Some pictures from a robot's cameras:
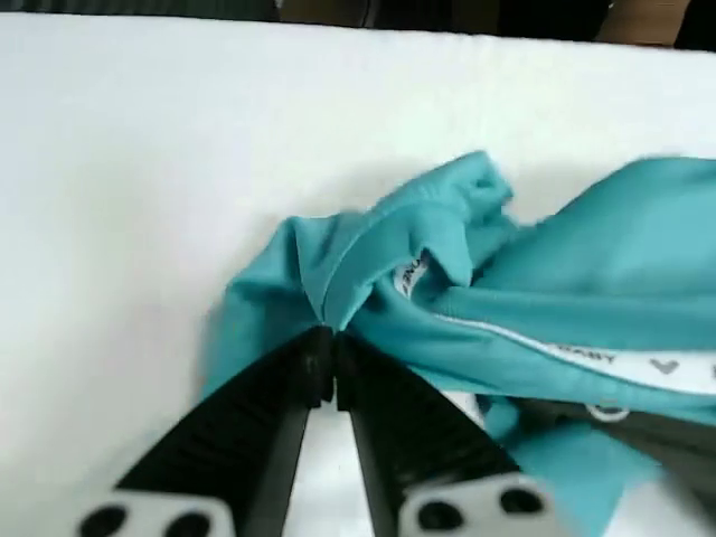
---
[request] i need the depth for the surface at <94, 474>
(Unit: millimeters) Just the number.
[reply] 181
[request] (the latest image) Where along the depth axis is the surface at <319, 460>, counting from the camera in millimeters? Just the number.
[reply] 176
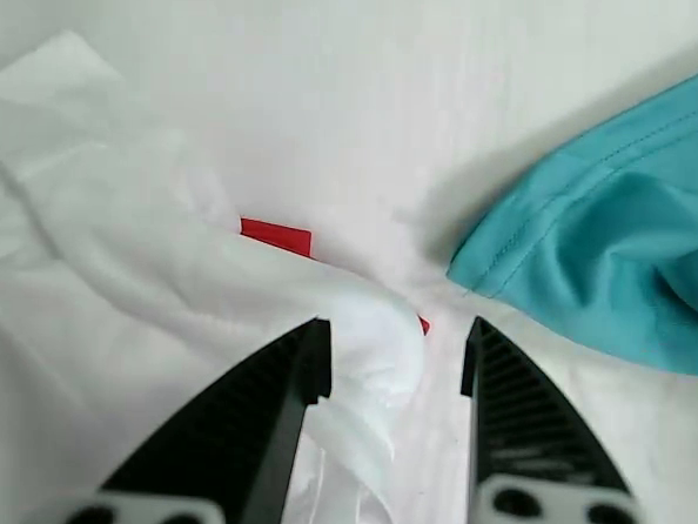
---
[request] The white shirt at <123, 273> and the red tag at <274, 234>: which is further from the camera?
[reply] red tag
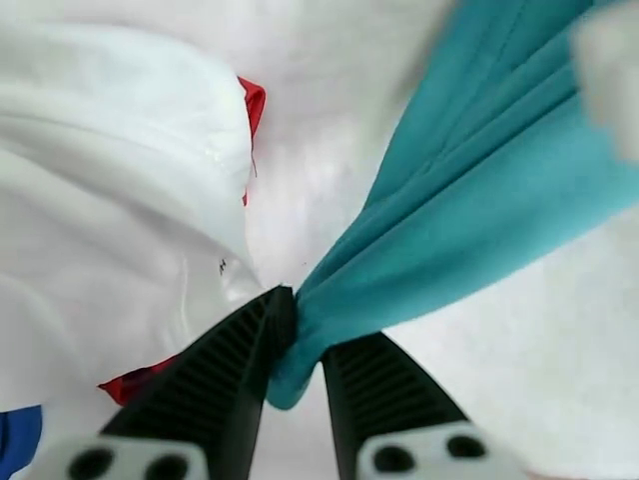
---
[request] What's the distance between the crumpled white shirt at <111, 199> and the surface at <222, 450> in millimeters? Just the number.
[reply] 96
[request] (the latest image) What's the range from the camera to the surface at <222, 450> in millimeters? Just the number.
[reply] 78
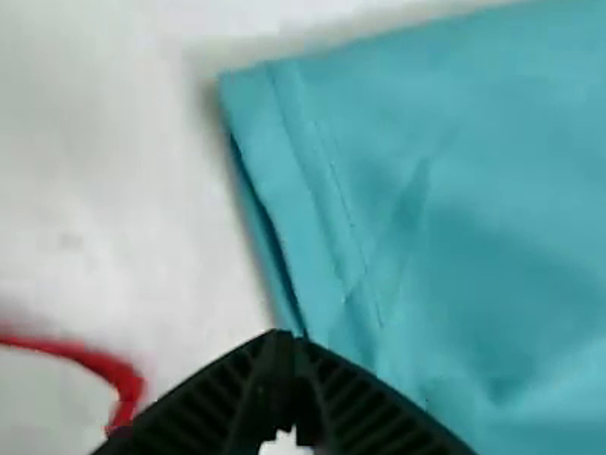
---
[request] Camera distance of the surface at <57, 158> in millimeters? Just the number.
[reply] 179
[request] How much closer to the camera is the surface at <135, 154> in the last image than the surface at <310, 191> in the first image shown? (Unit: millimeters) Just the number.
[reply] 41
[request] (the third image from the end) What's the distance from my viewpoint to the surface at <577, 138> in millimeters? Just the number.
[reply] 197
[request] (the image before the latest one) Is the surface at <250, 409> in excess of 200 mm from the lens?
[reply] No.
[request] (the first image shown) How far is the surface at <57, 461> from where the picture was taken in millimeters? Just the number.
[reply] 184
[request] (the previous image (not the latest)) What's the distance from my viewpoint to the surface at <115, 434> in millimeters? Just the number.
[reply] 79
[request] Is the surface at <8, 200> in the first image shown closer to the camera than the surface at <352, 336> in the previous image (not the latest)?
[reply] No.
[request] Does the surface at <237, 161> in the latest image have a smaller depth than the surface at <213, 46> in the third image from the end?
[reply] Yes.
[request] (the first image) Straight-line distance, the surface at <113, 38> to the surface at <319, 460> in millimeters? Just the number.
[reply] 240
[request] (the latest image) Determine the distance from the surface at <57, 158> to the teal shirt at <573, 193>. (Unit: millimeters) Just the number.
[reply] 132
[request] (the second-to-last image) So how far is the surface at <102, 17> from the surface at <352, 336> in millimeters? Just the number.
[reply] 159
